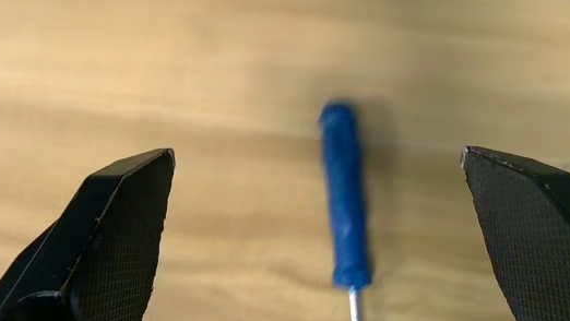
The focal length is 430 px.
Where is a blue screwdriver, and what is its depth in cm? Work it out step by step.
Position in the image: (345, 193)
Opposite edges: (334, 244), (365, 241)
Size in pixels = sqrt((365 - 334)^2 + (244 - 241)^2) = 31 px
Actual size: about 1.4 cm
Depth = focal length * actual size / size in pixels = 430 * 1.4 / 31 = 19.4 cm
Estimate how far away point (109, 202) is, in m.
0.069
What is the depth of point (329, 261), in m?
0.193
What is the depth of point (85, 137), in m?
0.218
